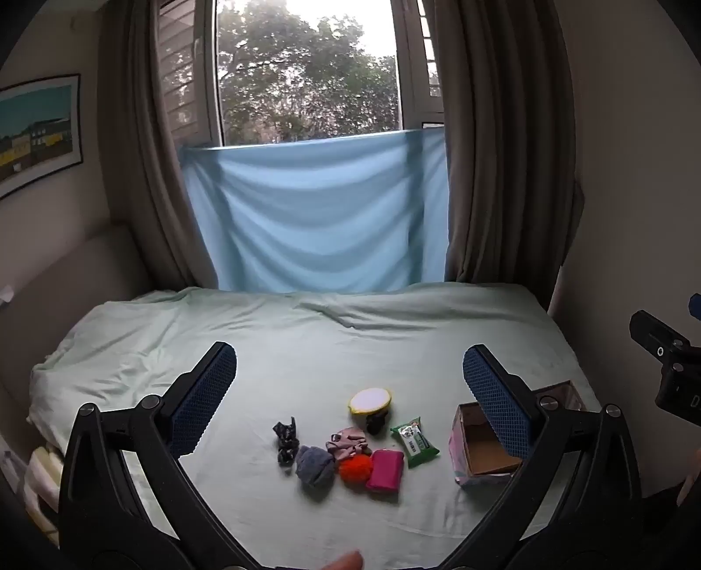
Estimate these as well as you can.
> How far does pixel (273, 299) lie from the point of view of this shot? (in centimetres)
108.0
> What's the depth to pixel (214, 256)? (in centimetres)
128.3
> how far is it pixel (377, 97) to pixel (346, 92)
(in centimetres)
13.7
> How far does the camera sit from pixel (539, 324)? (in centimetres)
76.6
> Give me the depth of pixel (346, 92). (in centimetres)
97.0
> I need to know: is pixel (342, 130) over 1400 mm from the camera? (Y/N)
N
